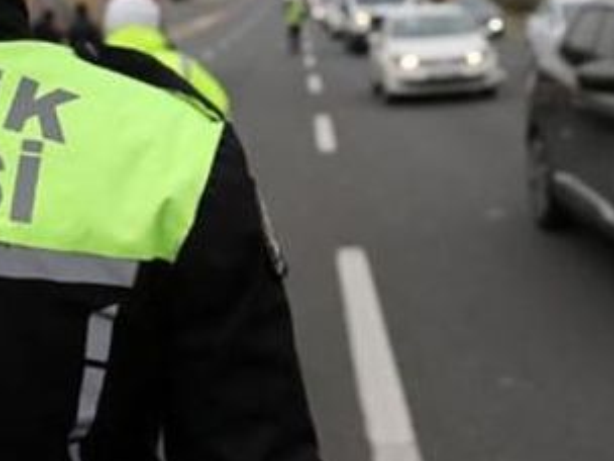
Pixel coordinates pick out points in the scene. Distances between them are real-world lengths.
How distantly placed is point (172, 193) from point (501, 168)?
35.3ft

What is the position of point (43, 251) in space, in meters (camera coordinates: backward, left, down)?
(-1.36, 0.27, 0.02)

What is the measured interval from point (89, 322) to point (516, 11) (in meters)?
43.9

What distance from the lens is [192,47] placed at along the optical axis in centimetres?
4008

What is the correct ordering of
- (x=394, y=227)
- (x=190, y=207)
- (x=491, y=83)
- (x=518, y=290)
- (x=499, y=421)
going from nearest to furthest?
(x=190, y=207), (x=499, y=421), (x=518, y=290), (x=394, y=227), (x=491, y=83)

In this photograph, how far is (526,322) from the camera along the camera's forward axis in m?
6.43

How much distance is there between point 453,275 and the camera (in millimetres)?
7634

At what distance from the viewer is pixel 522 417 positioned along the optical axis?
503cm

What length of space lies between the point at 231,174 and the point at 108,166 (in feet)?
0.45

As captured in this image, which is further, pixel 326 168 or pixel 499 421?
pixel 326 168

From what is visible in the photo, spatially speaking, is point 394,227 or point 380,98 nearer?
point 394,227

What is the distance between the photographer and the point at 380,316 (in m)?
6.81

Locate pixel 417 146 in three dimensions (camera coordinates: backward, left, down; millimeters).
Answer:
(-13999, -1220, -928)

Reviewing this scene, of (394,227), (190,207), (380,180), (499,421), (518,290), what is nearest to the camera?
(190,207)

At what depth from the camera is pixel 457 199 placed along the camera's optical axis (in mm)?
10365

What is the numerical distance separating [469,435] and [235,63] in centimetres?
2649

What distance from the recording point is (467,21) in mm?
19798

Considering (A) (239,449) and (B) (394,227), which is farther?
(B) (394,227)

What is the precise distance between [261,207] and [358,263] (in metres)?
6.65

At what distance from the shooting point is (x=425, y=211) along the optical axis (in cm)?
990

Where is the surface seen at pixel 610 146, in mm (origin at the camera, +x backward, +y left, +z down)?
(-6781, -1643, -452)

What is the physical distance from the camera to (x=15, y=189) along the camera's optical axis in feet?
4.52

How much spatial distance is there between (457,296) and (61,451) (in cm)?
579
